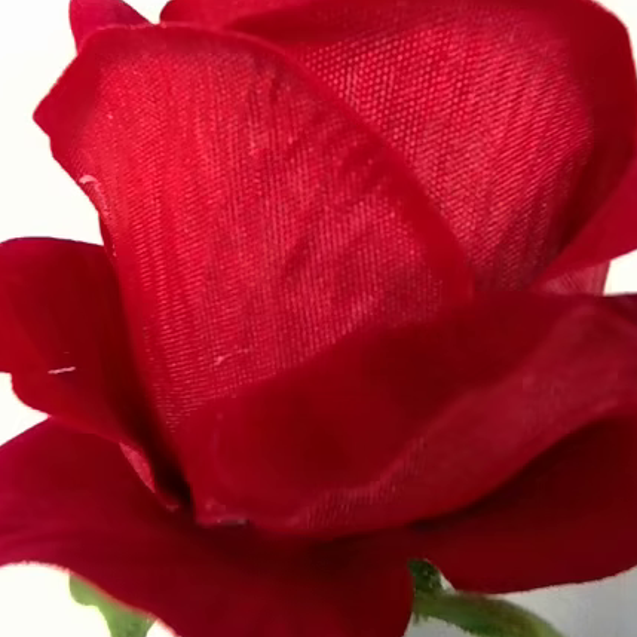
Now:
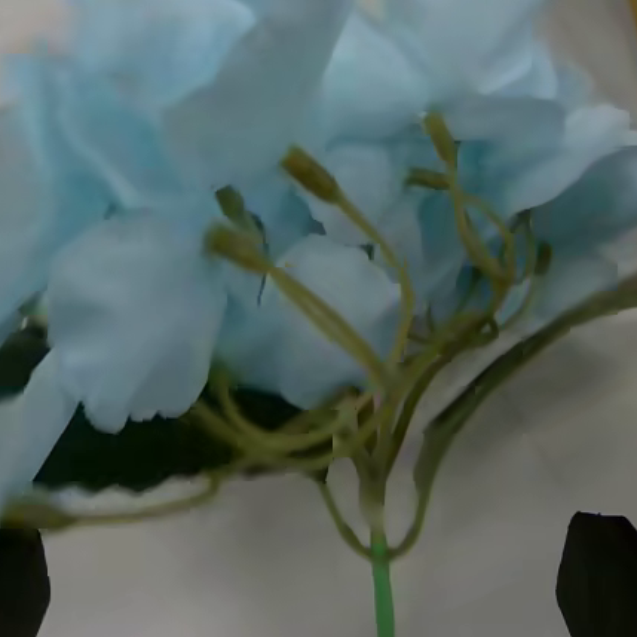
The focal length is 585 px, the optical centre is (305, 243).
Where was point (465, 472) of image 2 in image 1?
out of view
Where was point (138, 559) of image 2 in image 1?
out of view
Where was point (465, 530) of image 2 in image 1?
out of view
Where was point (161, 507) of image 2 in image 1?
out of view
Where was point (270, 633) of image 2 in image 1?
out of view
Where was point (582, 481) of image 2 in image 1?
out of view
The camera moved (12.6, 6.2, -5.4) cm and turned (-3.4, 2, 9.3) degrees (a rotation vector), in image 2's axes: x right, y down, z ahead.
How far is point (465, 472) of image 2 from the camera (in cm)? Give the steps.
In image 1: out of view, so can't triangulate
Depth by eye ≈ 16.2 cm
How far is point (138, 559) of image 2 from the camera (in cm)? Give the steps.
In image 1: out of view, so can't triangulate
Depth by eye ≈ 15.8 cm
